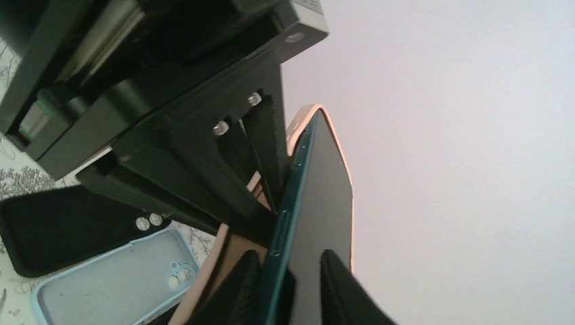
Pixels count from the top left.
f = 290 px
> How much further from the camera does the point at (529,35) appear to be than the point at (197,214)?
a. 423 mm
b. 1070 mm
c. 673 mm
d. 266 mm
d. 266 mm
> quick q: the point at (291,246) under 40 mm from the cam?
a. Yes
b. No
b. No
> From the camera's point of view, how much farther is the point at (420,51) than the point at (204,40)?
a. 372 mm
b. 160 mm
c. 105 mm
d. 244 mm
a. 372 mm
> Quick check: how far is the point at (164,92) from the point at (420,51)?
a. 236 mm
b. 119 mm
c. 60 mm
d. 466 mm
d. 466 mm
> If you measured straight from the point at (204,40) to the point at (240,122) with a ruler, what would you get?
a. 52 mm
b. 11 mm
c. 115 mm
d. 24 mm
a. 52 mm
> Estimate the camera's range to the point at (240,122).
a. 57 mm
b. 121 mm
c. 27 mm
b. 121 mm
> What's the camera depth reading for the point at (164,92)?
a. 43 mm
b. 69 mm
b. 69 mm
